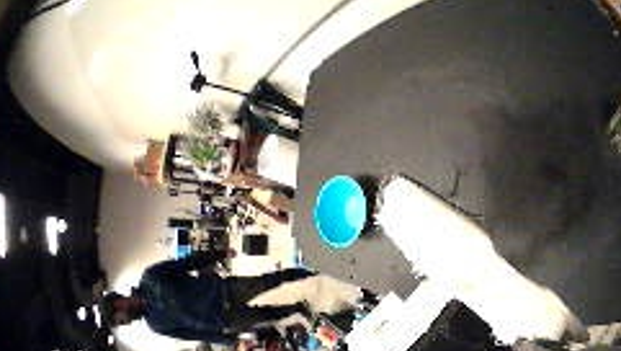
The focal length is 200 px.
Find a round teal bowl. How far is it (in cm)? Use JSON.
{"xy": [341, 207], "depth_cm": 57.2}
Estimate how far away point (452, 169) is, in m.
0.376
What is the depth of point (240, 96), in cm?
114.1
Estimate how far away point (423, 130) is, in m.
0.433
